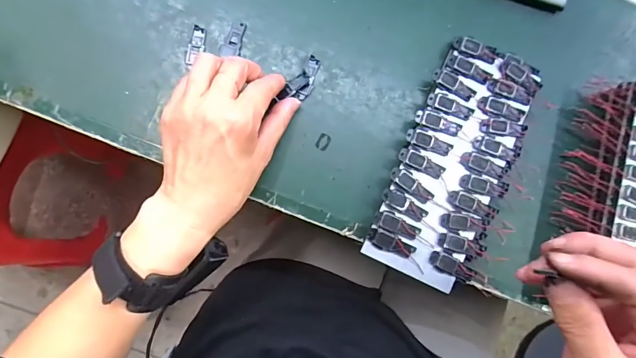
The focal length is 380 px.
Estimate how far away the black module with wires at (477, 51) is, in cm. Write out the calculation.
Opposite edges: (455, 39), (495, 59)
Physical span ~ 3.8 cm
Span in pixels = sqrt((495 - 455)**2 + (59 - 39)**2) = 45 px
Depth = focal length * physical span / span in pixels = 380 * 3.8 / 45 = 32.1 cm
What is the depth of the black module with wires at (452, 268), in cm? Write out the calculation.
Opposite edges: (429, 255), (473, 277)
Physical span ~ 4.0 cm
Span in pixels = sqrt((473 - 429)**2 + (277 - 255)**2) = 49 px
Depth = focal length * physical span / span in pixels = 380 * 4.0 / 49 = 31.0 cm
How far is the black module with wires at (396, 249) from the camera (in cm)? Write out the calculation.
Opposite edges: (367, 239), (422, 270)
Physical span ~ 5.1 cm
Span in pixels = sqrt((422 - 367)**2 + (270 - 239)**2) = 63 px
Depth = focal length * physical span / span in pixels = 380 * 5.1 / 63 = 30.8 cm
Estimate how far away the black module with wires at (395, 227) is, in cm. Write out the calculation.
Opposite edges: (376, 216), (418, 235)
Physical span ~ 3.8 cm
Span in pixels = sqrt((418 - 376)**2 + (235 - 216)**2) = 46 px
Depth = focal length * physical span / span in pixels = 380 * 3.8 / 46 = 31.4 cm
